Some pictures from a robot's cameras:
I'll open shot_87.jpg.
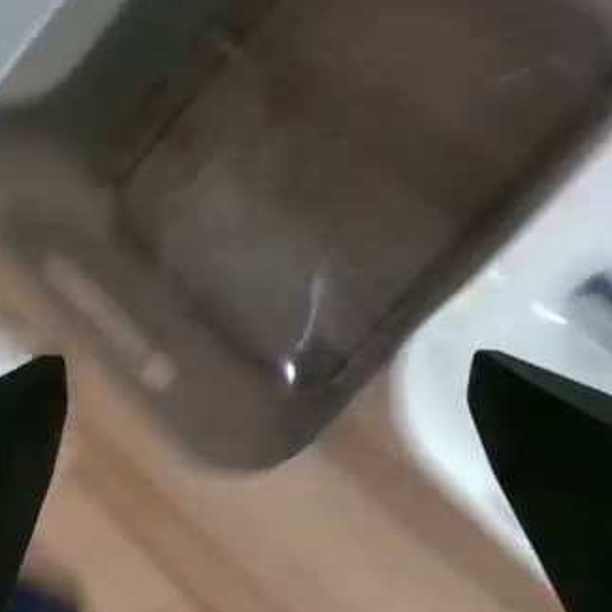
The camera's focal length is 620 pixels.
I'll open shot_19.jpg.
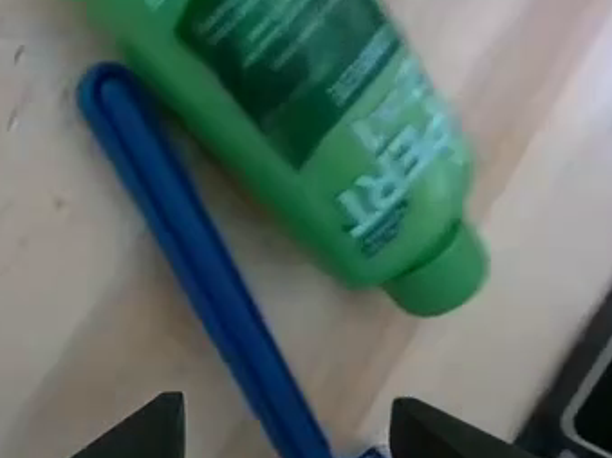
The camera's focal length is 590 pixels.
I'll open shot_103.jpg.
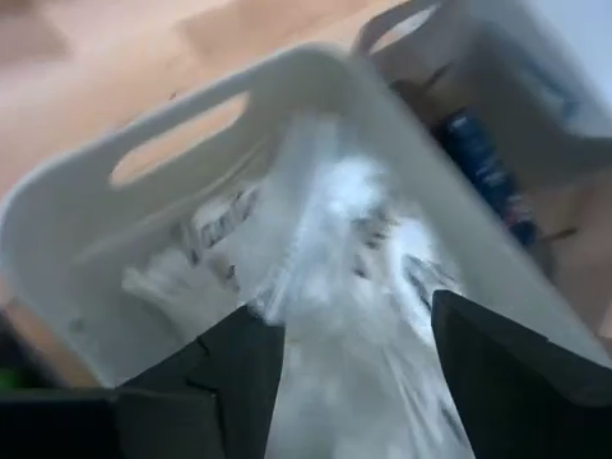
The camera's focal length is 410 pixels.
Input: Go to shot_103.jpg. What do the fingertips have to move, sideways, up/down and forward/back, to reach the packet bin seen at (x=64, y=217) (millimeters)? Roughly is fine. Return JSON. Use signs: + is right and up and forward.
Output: {"right_mm": -84, "up_mm": 19, "forward_mm": 15}
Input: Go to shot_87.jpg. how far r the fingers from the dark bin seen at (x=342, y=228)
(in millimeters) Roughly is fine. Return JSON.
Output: {"value_mm": 132}
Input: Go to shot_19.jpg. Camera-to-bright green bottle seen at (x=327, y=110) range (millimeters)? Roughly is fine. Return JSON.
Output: {"value_mm": 88}
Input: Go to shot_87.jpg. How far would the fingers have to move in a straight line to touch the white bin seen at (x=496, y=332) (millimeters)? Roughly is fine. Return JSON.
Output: {"value_mm": 129}
